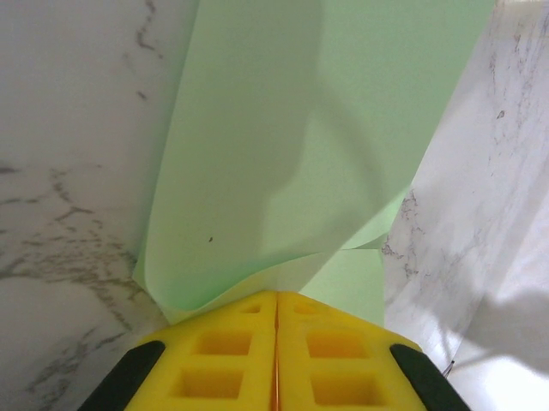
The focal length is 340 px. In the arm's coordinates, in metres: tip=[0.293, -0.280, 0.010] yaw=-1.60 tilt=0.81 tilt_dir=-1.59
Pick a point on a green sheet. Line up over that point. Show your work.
Green sheet: at (311, 102)
Where the gripper would land: (276, 308)
Offset right in the image ≈ 0.009 m
Offset up in the image ≈ 0.055 m
Image right, in the arm's axes = (cos(yaw), sin(yaw)) = (cos(-1.60), sin(-1.60)) = (-0.029, -1.000)
Image up, in the arm's axes = (-sin(yaw), cos(yaw)) = (1.000, -0.029)
Move = offset right × image right + offset up × image up = 0.009 × (-0.029, -1.000) + 0.055 × (1.000, -0.029) = (0.055, -0.011) m
Target = tip + move = (0.293, -0.280) + (0.055, -0.011) = (0.348, -0.291) m
Length of the move = √(0.055² + (-0.011)²) = 0.056 m
Already lined up (within 0.02 m)? 0.056 ≥ 0.02, so no
